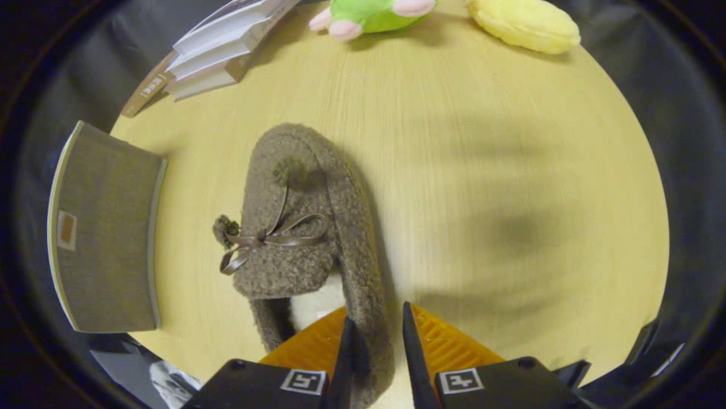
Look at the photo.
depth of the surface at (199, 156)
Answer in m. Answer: approximately 0.253 m
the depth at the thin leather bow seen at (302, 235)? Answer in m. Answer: approximately 0.136 m
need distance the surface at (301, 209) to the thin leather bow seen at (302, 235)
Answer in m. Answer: approximately 0.018 m
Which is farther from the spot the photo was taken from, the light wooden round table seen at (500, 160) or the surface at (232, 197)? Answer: the surface at (232, 197)
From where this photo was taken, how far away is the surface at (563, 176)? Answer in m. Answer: approximately 0.176 m
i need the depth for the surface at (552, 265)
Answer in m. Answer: approximately 0.158 m
